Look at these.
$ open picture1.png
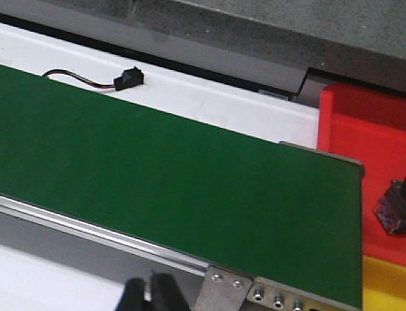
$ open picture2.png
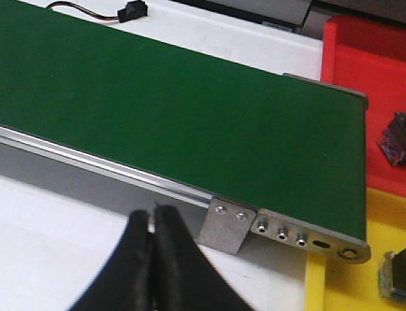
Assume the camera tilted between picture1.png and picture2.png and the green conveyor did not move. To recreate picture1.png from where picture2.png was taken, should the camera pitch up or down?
up
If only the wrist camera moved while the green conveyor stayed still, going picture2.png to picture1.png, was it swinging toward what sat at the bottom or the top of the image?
the top
